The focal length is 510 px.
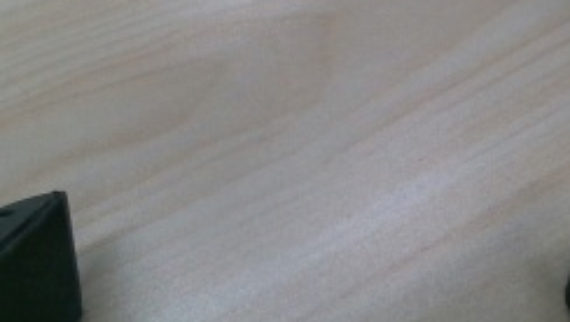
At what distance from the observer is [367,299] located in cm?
9.8

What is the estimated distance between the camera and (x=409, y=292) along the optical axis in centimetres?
9.9

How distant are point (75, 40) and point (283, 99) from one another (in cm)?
5.6

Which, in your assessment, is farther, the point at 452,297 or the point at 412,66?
the point at 412,66

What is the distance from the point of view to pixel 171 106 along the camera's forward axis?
11.9 centimetres

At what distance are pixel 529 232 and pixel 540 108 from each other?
32 mm

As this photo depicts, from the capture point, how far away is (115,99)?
0.120m

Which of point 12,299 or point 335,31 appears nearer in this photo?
point 12,299

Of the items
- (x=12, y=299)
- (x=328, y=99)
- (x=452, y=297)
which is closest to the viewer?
(x=12, y=299)

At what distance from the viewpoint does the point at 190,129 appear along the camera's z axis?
116mm

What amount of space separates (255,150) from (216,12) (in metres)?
0.043

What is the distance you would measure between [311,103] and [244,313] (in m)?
0.051

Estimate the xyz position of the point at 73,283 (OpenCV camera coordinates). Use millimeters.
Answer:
(-35, 20, 83)

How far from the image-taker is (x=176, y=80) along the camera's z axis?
0.123 m

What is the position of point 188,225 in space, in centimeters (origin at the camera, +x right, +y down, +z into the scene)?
(-2.0, 1.3, 10.5)

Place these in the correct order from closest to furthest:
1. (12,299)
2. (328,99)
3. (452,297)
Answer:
(12,299) < (452,297) < (328,99)

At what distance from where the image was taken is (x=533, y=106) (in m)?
0.121

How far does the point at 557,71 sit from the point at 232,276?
0.306 feet

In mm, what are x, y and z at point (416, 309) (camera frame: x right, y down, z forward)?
(25, 29, 98)

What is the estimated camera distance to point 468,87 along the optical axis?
124mm

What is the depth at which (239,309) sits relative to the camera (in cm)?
9.7

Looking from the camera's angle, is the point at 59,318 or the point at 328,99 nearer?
the point at 59,318
